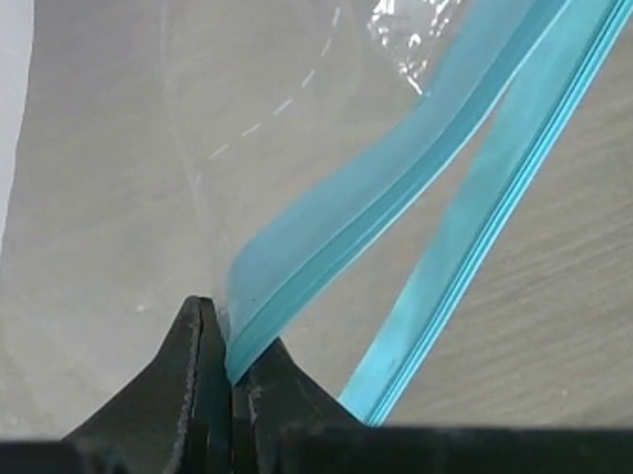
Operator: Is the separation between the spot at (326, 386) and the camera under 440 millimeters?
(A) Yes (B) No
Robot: (A)
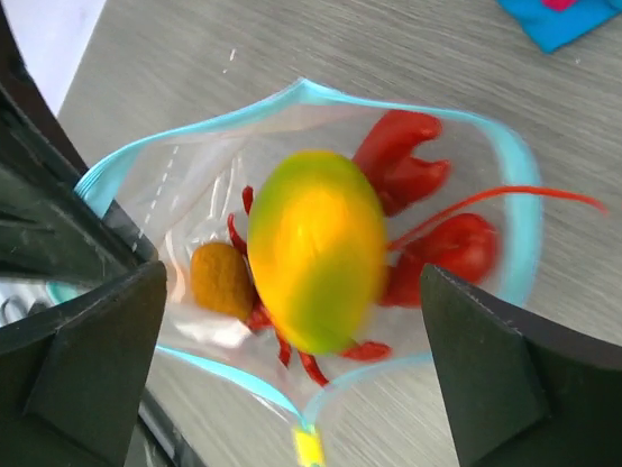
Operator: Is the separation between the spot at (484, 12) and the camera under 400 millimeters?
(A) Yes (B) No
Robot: (A)
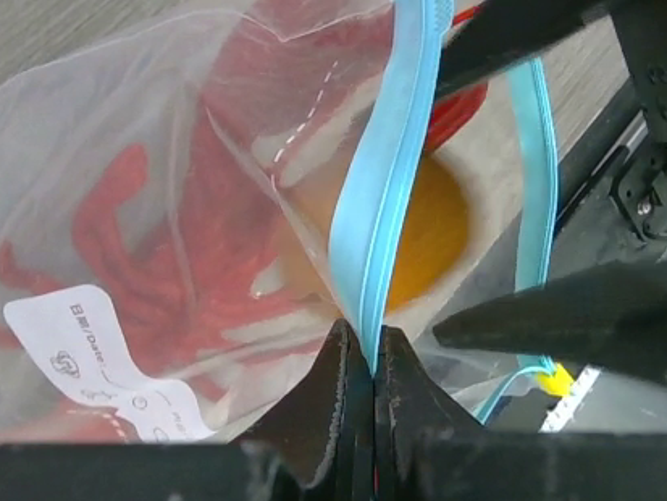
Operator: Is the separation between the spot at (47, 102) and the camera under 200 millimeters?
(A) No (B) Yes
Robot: (A)
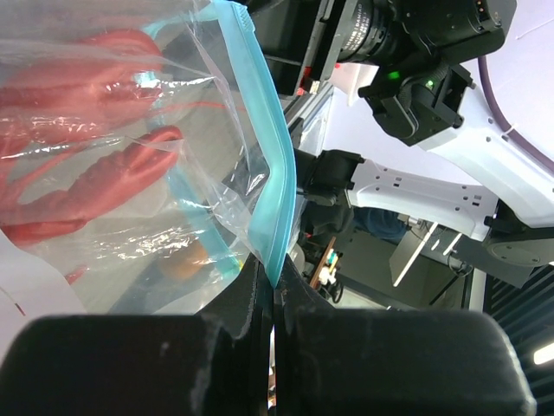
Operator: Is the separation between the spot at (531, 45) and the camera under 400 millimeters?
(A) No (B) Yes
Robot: (A)
